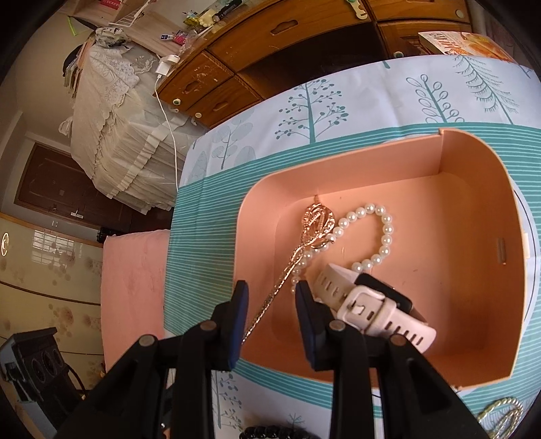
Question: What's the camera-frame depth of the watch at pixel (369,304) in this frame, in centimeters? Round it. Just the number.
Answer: 9

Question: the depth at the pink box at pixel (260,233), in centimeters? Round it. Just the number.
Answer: 16

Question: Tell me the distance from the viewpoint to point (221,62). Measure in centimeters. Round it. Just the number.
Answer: 51

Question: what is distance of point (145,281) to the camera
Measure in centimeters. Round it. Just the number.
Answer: 64

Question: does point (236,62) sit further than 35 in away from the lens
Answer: no

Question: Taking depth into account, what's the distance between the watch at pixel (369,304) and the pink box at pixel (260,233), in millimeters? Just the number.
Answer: 99

